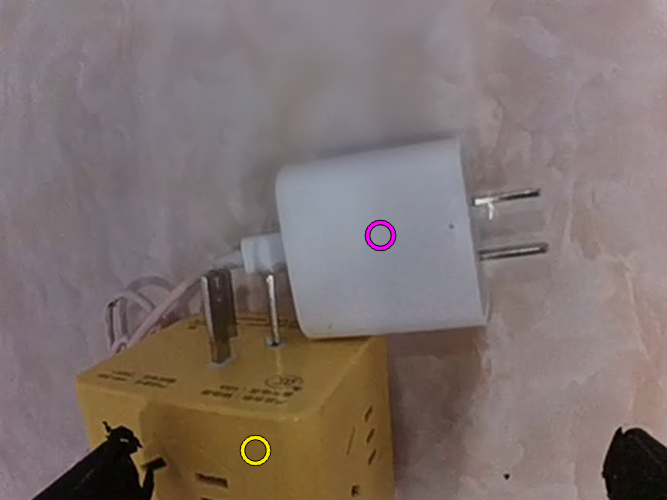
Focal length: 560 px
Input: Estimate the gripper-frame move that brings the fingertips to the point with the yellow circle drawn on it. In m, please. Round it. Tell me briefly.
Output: You'd move 0.02 m to the left, 0.00 m up and 0.00 m forward.
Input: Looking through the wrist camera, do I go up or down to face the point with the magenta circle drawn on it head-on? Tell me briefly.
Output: Should be up.
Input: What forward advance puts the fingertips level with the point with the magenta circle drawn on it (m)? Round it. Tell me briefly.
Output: 0.04 m in the pointing direction.
